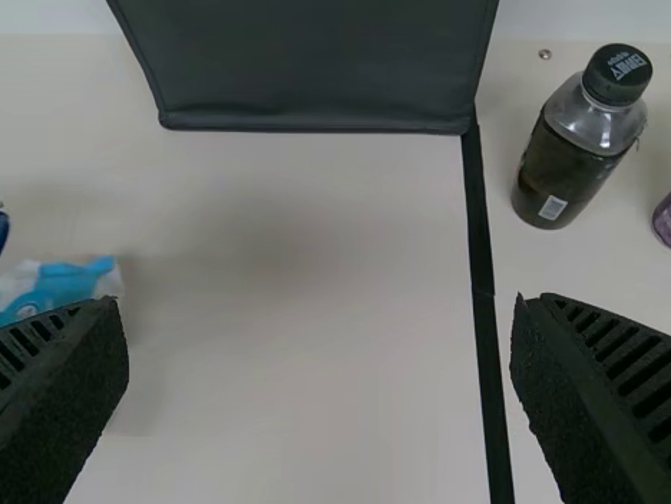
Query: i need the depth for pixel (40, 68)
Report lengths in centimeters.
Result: 59.0 cm
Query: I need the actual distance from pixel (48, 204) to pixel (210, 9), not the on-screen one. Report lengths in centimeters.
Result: 22.9 cm
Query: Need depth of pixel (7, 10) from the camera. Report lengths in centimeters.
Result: 59.0 cm
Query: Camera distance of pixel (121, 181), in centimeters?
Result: 52.5 cm
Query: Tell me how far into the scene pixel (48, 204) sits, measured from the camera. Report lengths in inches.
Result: 20.3 in
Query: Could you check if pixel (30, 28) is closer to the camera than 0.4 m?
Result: no
